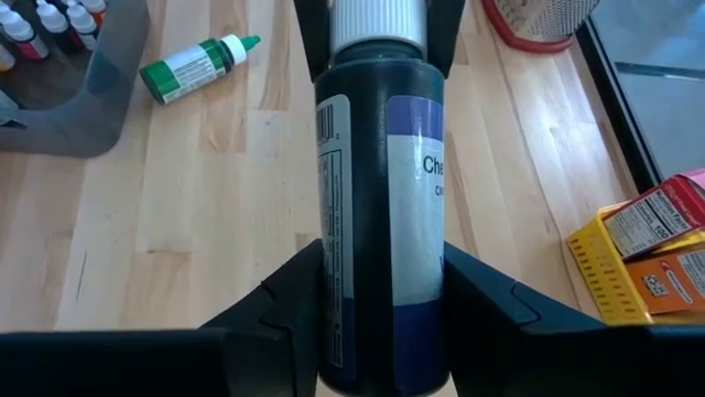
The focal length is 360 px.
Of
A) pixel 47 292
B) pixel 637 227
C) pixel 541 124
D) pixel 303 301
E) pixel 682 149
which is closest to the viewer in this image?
pixel 303 301

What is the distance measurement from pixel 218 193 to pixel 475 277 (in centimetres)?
28.4

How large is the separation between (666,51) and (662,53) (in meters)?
0.04

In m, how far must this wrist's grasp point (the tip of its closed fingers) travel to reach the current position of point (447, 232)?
0.26

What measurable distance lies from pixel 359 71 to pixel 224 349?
0.210 ft

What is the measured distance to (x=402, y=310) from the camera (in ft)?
0.25

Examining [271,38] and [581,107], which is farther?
[581,107]

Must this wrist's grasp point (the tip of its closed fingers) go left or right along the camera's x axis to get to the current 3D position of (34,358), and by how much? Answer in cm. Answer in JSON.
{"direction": "left", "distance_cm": 4.1}

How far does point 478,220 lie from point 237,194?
0.777 feet

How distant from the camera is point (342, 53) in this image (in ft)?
0.29

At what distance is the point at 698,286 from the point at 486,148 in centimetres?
21.0

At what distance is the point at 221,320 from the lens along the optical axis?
61mm

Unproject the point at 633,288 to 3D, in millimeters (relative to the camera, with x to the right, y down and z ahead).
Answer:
(246, 81, 307)

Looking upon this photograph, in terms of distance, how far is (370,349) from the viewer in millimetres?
77

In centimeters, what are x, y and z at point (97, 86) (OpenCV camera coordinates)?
(-19.2, -8.3, 27.1)

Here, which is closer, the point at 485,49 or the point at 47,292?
the point at 47,292

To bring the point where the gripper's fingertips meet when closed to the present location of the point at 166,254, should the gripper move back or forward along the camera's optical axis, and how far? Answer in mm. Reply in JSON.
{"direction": "forward", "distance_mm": 185}

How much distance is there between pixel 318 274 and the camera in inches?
3.27

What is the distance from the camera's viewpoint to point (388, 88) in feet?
0.26

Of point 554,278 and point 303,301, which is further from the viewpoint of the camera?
point 554,278

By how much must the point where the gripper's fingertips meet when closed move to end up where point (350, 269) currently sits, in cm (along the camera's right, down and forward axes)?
(-1.0, -0.2, -3.0)

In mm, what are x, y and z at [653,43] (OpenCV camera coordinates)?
(1660, -825, 1938)

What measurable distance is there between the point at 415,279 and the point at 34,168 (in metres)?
0.36

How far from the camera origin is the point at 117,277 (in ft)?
0.92

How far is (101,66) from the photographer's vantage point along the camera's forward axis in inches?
10.87

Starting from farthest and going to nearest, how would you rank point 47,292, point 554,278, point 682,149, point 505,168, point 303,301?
point 682,149 > point 505,168 > point 554,278 > point 47,292 > point 303,301

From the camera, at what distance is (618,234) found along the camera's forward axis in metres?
0.32
